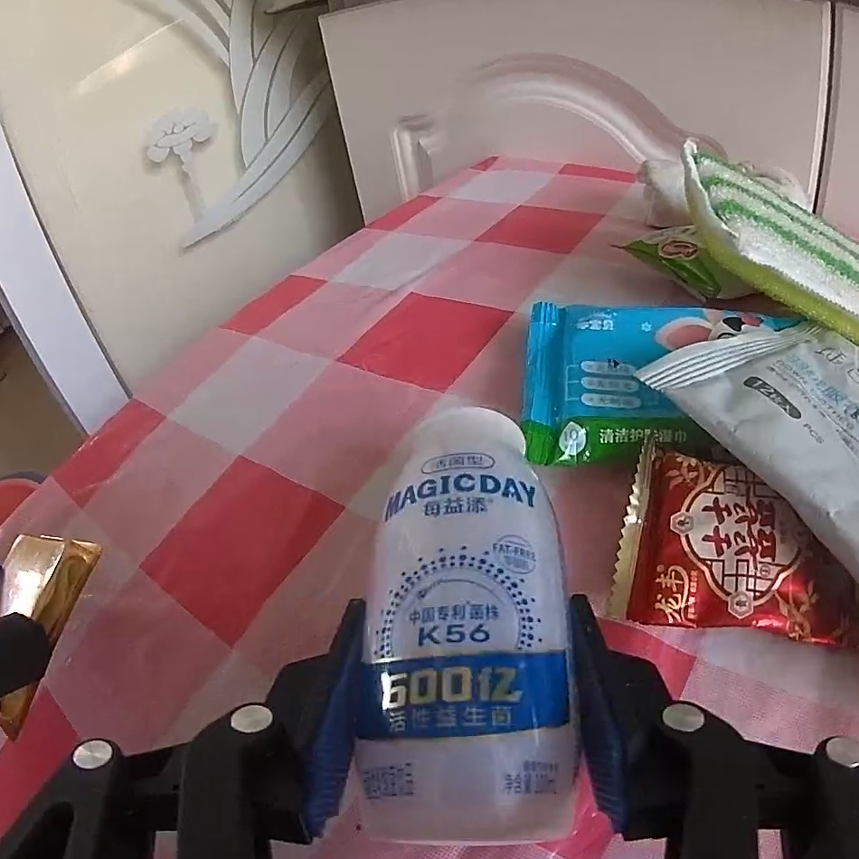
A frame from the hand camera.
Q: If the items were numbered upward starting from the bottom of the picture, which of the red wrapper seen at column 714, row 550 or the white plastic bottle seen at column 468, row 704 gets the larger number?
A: The red wrapper.
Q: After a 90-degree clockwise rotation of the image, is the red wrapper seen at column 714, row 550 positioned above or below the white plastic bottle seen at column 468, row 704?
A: Below.
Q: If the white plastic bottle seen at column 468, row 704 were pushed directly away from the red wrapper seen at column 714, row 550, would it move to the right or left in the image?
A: Left.
